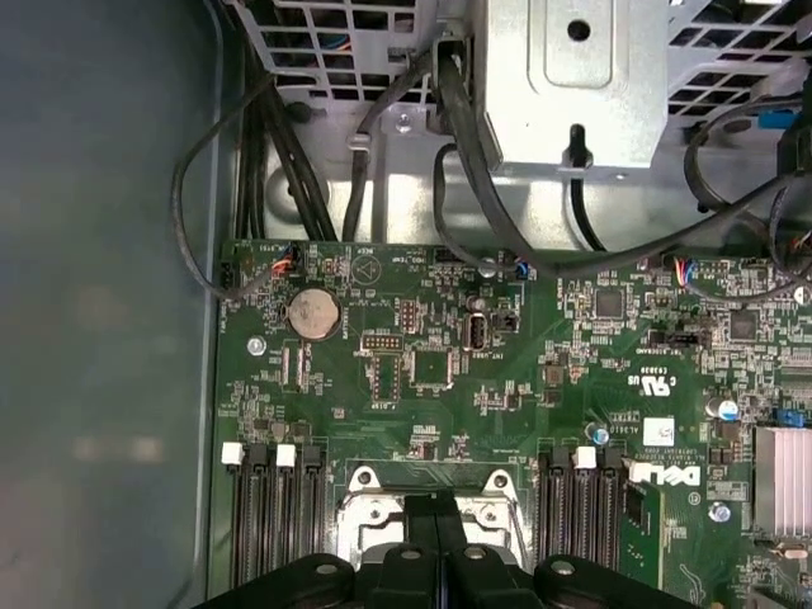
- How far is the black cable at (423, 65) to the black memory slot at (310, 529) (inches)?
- 7.2 inches
